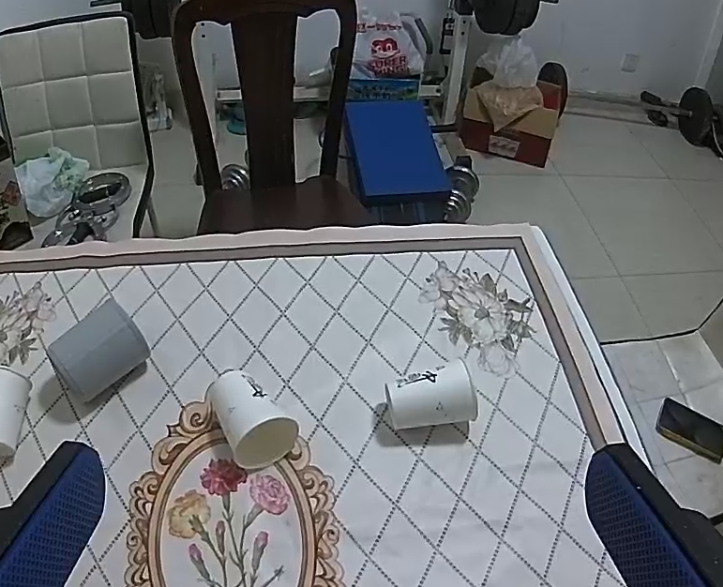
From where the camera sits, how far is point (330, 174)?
59.21 inches

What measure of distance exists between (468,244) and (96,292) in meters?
0.545

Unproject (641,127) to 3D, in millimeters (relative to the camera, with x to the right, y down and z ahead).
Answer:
(1467, -852, 2675)

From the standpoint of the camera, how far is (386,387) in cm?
62.5

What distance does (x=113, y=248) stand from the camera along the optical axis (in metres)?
0.805

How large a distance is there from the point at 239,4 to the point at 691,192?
6.952 ft

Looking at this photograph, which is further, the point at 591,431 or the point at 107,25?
the point at 107,25

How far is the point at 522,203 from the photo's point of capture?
6.990ft

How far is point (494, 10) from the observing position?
6.379 feet

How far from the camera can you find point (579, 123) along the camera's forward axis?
263.3 centimetres

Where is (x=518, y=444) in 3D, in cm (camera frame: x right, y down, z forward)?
(17.9, 17.2, 62.8)

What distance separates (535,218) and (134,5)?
1.634 meters

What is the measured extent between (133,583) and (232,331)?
1.106 feet

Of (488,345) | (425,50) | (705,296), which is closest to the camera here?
(488,345)

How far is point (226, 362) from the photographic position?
26.95 inches

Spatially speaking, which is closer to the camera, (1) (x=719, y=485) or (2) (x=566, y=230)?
(1) (x=719, y=485)

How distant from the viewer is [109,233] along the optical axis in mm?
1272

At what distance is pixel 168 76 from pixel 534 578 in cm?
229.9

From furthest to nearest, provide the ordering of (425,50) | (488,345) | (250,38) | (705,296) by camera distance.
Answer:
(425,50), (705,296), (250,38), (488,345)

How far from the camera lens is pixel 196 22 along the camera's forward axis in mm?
1144

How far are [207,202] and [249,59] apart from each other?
0.378m

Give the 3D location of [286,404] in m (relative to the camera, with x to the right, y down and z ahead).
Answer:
(-0.085, 0.127, 0.649)

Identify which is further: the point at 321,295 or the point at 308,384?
the point at 321,295
